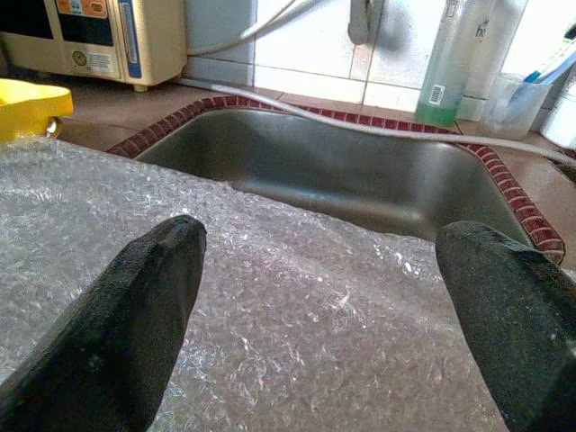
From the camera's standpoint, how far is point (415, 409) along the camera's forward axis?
133 millimetres

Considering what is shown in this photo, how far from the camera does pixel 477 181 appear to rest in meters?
0.44

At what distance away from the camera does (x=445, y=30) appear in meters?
0.47

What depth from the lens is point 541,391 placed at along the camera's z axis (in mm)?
63

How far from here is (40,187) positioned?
0.23 meters

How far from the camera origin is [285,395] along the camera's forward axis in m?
0.14

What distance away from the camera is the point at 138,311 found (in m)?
0.06

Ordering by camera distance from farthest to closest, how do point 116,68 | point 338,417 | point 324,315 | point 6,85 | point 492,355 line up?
point 116,68, point 6,85, point 324,315, point 338,417, point 492,355

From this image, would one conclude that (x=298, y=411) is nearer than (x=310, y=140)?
Yes

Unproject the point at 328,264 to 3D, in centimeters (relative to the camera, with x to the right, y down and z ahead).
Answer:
(2.2, 2.9, 18.9)

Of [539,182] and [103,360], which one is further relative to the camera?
[539,182]

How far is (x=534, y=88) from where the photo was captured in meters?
0.46

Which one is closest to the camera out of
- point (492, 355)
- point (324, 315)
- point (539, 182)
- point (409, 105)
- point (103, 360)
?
point (103, 360)

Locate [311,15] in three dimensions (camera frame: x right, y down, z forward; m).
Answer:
(0.038, -0.288, 0.536)

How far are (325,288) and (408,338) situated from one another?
43mm

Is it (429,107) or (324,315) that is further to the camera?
(429,107)

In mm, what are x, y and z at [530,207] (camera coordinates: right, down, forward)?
(229, -1, 335)

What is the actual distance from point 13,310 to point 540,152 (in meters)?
0.54

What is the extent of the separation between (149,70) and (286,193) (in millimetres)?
261

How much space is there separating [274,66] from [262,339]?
519 millimetres

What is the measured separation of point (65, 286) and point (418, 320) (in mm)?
163

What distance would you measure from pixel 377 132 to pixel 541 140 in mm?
232

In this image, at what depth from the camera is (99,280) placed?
6.6 cm
